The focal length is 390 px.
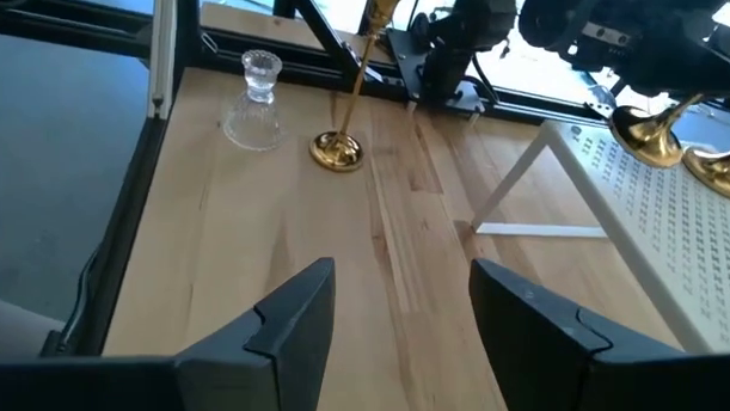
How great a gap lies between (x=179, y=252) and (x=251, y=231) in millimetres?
64

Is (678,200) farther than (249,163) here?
No

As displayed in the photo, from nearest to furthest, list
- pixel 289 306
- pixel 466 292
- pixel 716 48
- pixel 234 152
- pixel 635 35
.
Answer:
pixel 289 306 < pixel 716 48 < pixel 635 35 < pixel 466 292 < pixel 234 152

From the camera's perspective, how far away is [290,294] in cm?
8.0

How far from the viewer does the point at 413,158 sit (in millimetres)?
505

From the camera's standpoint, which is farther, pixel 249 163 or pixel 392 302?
pixel 249 163

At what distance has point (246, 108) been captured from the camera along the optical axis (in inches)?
16.46

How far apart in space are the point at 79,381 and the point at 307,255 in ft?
1.089

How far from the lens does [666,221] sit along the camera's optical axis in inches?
11.29

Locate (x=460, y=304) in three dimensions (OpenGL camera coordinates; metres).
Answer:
(0.094, -0.097, -0.377)

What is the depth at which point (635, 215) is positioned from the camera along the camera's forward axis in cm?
28.1

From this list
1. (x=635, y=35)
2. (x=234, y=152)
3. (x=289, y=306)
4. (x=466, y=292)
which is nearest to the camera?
(x=289, y=306)

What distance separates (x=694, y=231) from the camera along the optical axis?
290 mm

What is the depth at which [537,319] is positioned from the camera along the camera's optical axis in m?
0.070

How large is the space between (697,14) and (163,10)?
19.35 inches

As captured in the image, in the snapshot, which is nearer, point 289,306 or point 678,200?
point 289,306

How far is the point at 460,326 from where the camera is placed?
1.180 feet

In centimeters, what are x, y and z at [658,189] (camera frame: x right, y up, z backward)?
(24.7, 1.4, -31.7)

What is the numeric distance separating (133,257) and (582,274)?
0.469m

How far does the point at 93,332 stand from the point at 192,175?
167 millimetres

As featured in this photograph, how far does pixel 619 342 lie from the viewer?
0.196ft

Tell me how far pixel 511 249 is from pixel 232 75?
0.415 metres

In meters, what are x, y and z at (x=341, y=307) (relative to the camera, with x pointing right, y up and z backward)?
(-0.021, -0.090, -0.339)
